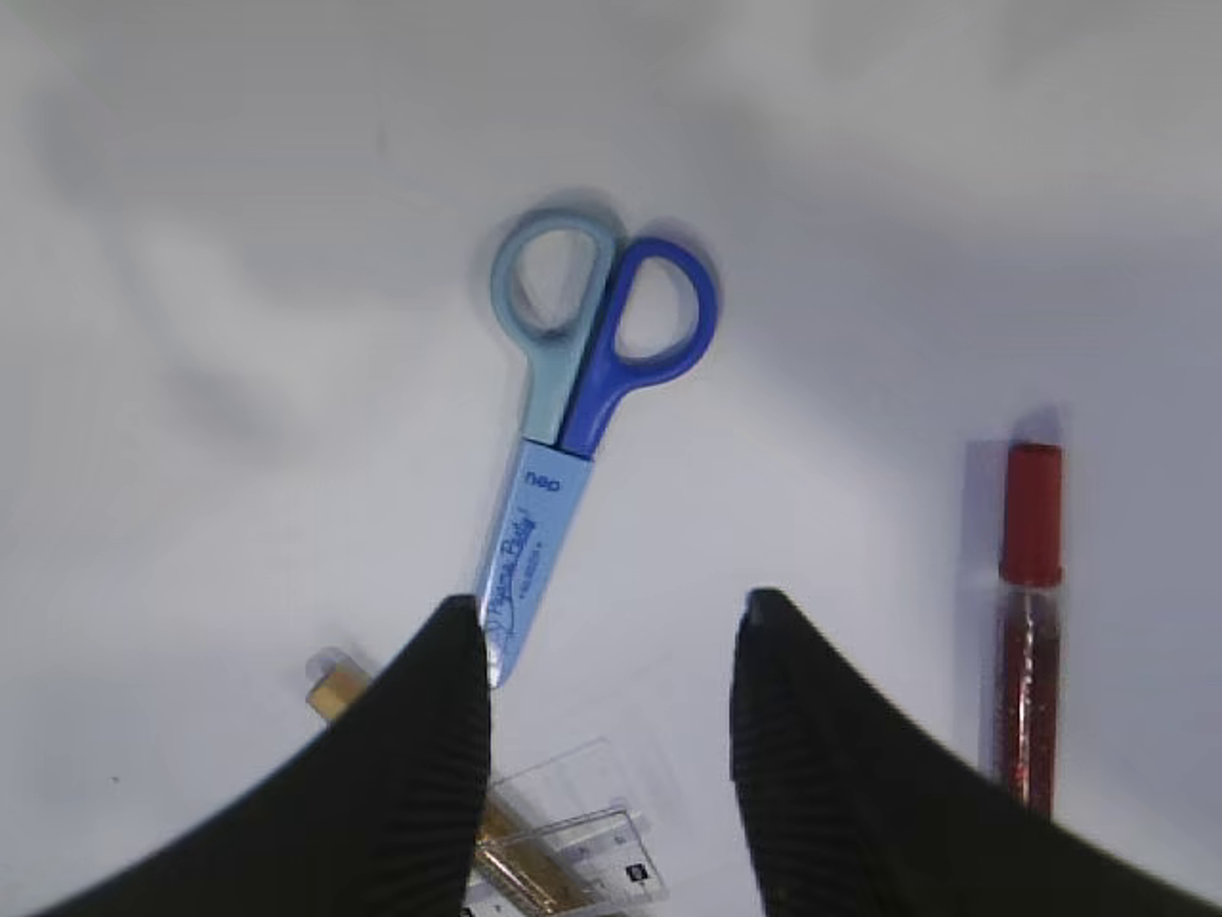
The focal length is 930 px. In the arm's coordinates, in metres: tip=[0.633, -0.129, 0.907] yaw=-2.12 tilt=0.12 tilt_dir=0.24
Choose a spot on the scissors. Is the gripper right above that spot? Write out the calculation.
Scissors: pixel (579, 381)
Spot straight below the gripper: (633, 379)
Offset right in the picture ≈ -0.013 m
Offset up in the picture ≈ -0.001 m
Picture right, in the arm's axes = (cos(yaw), sin(yaw)) = (cos(-2.12), sin(-2.12)) = (-0.522, -0.853)
Picture up, in the arm's axes = (-sin(yaw), cos(yaw)) = (0.853, -0.522)
Move = offset right × picture right + offset up × picture up = -0.013 × (-0.522, -0.853) + (-0.001) × (0.853, -0.522) = (0.006, 0.012) m
New position = tip + move = (0.633, -0.129) + (0.006, 0.012) = (0.639, -0.117) m
Length of the move = √(0.006² + 0.012²) = 0.013 m
Lined up (within 0.02 m)? 0.013 < 0.02, so yes
